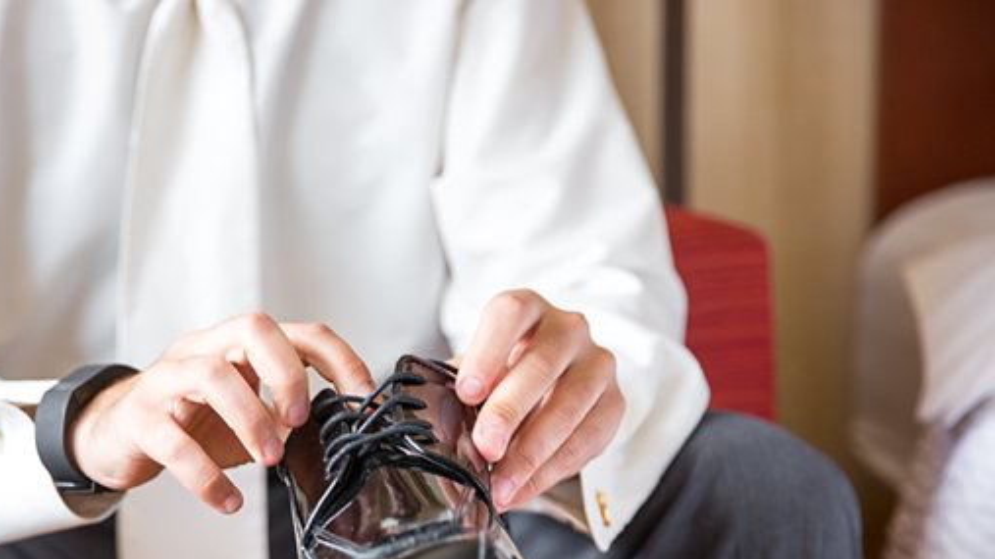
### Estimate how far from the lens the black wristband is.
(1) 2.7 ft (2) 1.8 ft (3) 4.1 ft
3

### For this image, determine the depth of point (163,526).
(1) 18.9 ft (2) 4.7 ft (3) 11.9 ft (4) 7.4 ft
2

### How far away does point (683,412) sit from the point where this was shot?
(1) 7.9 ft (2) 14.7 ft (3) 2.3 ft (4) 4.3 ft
4

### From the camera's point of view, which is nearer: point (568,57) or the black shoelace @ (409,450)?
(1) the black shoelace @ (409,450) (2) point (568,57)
1

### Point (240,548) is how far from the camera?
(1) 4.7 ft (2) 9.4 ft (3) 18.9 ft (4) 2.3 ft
1

